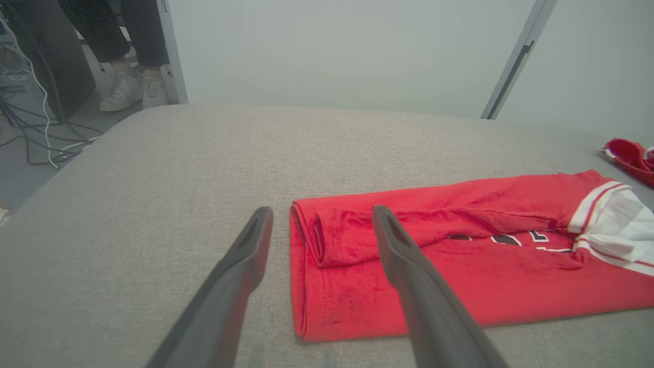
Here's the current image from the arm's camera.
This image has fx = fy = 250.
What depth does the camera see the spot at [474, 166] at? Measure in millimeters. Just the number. 336
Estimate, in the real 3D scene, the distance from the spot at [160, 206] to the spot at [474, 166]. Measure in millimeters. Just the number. 374
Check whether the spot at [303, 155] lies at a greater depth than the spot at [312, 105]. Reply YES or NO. NO
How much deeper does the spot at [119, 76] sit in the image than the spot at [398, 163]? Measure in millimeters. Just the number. 1071
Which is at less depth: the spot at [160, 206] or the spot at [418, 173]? spot at [160, 206]
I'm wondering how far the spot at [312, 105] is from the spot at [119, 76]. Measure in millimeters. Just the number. 1340
